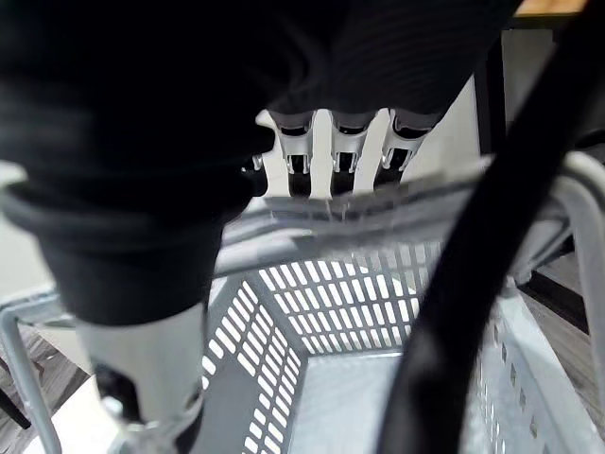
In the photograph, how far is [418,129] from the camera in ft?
0.393

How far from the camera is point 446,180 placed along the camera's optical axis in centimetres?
7.3

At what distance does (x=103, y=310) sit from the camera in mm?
69

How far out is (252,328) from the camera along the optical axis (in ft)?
1.039

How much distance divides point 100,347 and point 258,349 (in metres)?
0.259

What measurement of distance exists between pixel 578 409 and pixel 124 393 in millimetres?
180

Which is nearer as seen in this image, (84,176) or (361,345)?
(84,176)

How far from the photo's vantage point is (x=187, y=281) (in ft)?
0.229

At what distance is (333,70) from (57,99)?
5.5 centimetres

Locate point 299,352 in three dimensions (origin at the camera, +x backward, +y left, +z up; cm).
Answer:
(-37.3, -0.5, -14.9)

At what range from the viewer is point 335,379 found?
1.156 feet

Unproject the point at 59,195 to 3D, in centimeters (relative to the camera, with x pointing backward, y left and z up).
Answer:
(-5.5, 4.6, 0.8)

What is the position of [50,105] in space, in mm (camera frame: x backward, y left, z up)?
(-46, 40, 22)

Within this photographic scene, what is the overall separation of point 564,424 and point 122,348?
0.568 ft

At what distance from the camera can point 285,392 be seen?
0.336 meters

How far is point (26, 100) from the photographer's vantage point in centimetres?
4.7

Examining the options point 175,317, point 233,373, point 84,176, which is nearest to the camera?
point 84,176

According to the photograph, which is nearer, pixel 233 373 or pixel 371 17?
pixel 371 17

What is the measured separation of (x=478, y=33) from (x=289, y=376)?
361 millimetres

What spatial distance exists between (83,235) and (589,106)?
11.7 centimetres

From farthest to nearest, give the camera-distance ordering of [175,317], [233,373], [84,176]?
[233,373]
[175,317]
[84,176]

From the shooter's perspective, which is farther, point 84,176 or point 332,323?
point 332,323

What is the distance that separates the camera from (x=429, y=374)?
7.5 cm
